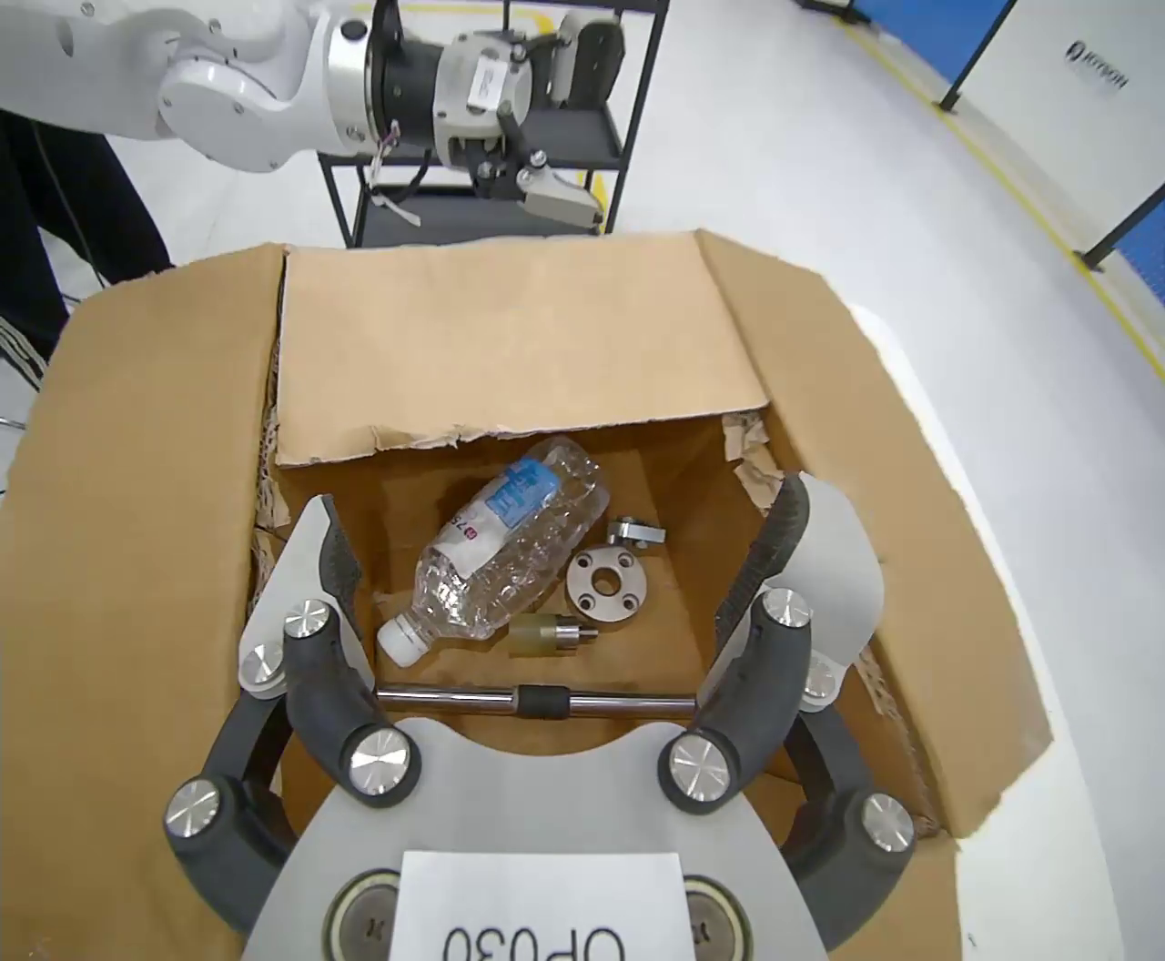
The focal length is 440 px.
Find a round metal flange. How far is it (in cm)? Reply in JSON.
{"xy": [602, 584], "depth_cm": 31.8}
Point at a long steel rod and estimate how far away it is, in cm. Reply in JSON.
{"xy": [539, 702], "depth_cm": 27.1}
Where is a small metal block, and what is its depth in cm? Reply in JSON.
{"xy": [637, 531], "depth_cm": 32.5}
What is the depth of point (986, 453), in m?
1.19
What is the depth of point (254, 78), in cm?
23.1
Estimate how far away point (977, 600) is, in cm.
18.9
